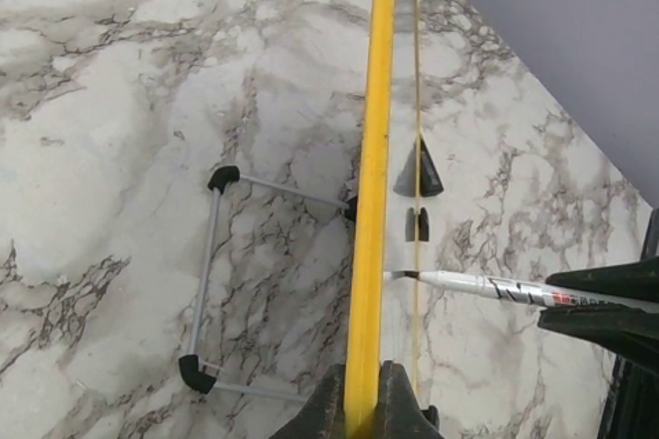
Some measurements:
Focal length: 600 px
[request] How far forward must the end effector still travel before its fingertips draw even with the marker near [490, 287]? A rough figure will do. Tell me briefly.
[reply] About 4 in, forward only.
[request] Identify whether the marker near [490, 287] is left or right of the gripper in the image. Tell me briefly.
[reply] right
